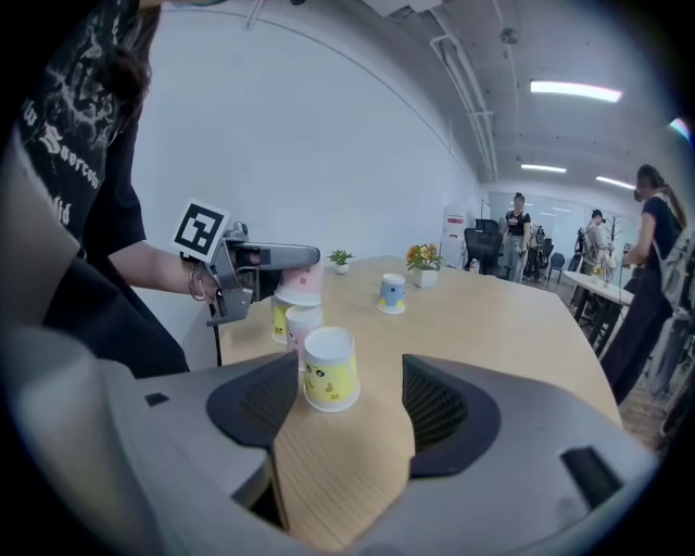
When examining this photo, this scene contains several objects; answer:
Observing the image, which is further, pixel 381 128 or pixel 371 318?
pixel 381 128

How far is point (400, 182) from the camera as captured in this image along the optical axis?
1187mm

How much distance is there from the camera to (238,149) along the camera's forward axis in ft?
1.561

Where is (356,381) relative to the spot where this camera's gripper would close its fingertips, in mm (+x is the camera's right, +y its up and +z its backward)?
(18, -80, -71)

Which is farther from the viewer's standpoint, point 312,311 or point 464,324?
point 464,324

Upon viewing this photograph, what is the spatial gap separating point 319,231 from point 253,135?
53.3 centimetres

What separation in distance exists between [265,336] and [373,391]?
0.227 m

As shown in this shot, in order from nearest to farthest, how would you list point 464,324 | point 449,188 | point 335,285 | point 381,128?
point 464,324 < point 335,285 < point 381,128 < point 449,188

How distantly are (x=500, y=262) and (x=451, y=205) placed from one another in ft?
3.130

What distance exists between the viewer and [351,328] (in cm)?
33.1

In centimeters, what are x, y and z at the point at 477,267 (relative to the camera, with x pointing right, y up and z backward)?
(146.8, 6.0, -157.5)

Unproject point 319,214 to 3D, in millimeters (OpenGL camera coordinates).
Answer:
(-141, 294, -787)

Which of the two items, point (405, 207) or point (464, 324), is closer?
point (464, 324)

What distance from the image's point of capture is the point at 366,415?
157 mm

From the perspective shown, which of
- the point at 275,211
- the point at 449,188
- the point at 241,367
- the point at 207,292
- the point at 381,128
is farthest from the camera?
the point at 449,188

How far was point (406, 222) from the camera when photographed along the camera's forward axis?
1345 mm

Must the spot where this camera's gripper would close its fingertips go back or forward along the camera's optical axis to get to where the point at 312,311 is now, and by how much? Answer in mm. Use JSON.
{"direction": "forward", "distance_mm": 118}

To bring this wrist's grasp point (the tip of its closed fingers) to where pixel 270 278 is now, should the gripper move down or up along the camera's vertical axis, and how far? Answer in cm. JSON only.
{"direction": "up", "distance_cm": 4.4}

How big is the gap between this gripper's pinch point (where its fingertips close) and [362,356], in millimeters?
173

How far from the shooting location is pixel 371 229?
41.95 inches

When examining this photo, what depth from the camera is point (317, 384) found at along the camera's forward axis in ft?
0.501

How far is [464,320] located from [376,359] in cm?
25.3

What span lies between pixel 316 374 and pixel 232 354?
19.5 cm

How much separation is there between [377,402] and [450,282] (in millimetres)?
576

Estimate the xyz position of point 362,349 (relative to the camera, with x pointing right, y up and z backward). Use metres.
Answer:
(0.025, -0.134, -0.271)

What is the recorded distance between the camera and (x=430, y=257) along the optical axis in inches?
20.03

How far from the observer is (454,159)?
2018 millimetres
